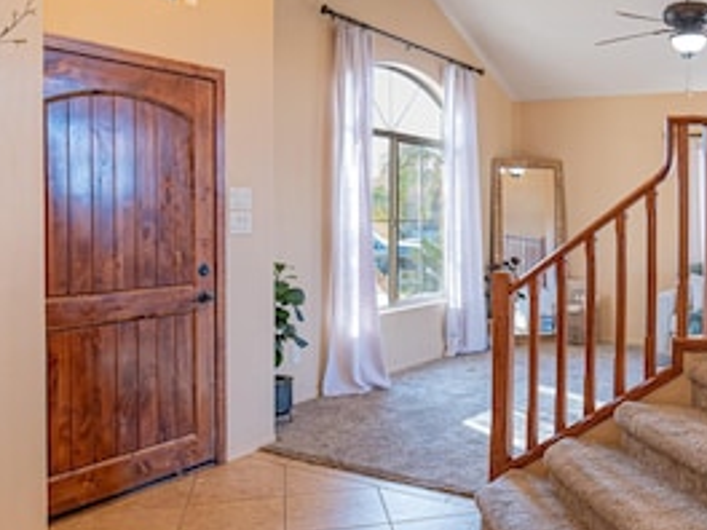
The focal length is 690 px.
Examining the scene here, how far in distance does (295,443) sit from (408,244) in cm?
234

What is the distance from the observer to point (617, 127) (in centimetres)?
674

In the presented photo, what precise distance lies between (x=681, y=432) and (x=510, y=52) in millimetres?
4994

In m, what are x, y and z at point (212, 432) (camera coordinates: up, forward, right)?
(-0.85, 4.00, -0.65)

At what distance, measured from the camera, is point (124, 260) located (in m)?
3.64

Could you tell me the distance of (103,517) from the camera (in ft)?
11.5

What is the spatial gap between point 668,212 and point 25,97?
5910 mm

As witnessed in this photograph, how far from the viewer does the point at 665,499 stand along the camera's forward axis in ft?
7.11

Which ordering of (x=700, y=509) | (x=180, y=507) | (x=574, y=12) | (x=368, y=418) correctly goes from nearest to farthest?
1. (x=700, y=509)
2. (x=180, y=507)
3. (x=368, y=418)
4. (x=574, y=12)

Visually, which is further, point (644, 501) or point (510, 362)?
point (510, 362)

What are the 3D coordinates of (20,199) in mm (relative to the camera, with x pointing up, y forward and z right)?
(210, 2327, -919)

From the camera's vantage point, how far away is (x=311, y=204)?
509cm

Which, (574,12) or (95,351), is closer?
(95,351)

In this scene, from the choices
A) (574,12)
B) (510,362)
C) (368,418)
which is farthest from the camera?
(574,12)

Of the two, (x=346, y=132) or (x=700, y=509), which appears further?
(x=346, y=132)

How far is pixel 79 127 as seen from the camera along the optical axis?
11.3ft

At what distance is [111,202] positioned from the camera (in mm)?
3574

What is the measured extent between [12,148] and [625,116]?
594 cm

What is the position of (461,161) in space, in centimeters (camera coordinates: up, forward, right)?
(96, 624, 104)

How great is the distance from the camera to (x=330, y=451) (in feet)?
13.2

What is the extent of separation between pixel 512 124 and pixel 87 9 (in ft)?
16.3

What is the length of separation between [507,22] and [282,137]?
101 inches

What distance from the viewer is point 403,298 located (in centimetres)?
608
